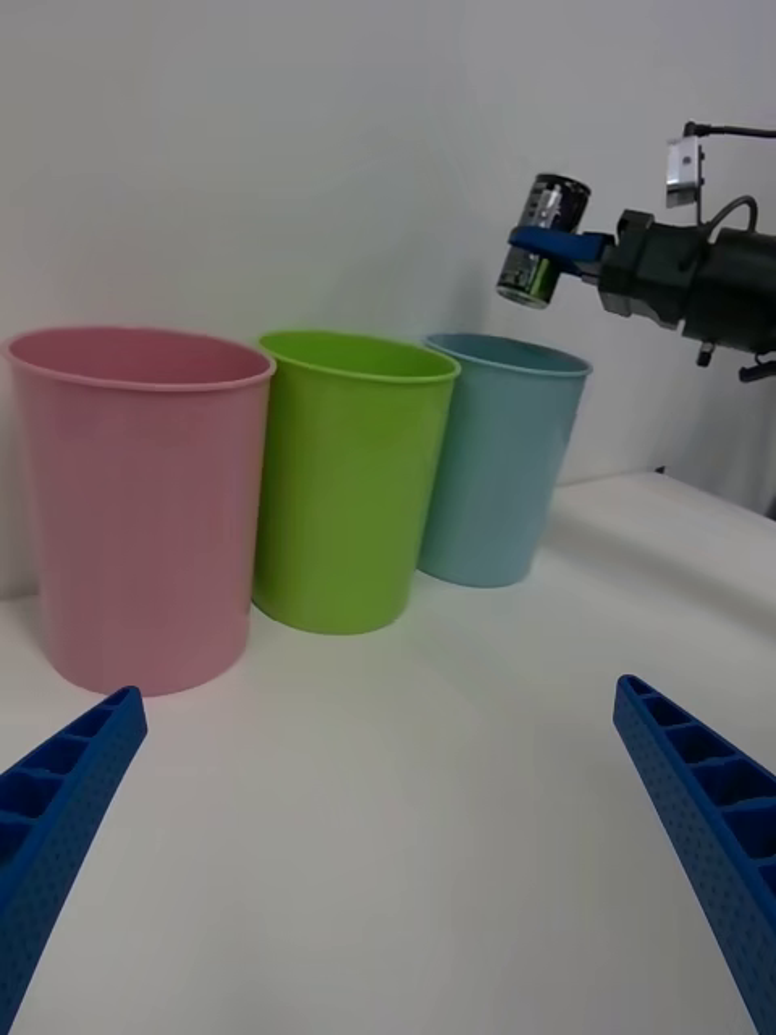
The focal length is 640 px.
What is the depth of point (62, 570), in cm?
38.7
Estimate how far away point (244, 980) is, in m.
0.27
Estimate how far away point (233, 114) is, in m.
0.47
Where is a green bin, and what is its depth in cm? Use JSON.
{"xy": [351, 455], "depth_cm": 44.8}
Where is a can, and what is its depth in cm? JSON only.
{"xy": [550, 199], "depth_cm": 48.5}
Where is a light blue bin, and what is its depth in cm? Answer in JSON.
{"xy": [510, 422], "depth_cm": 53.1}
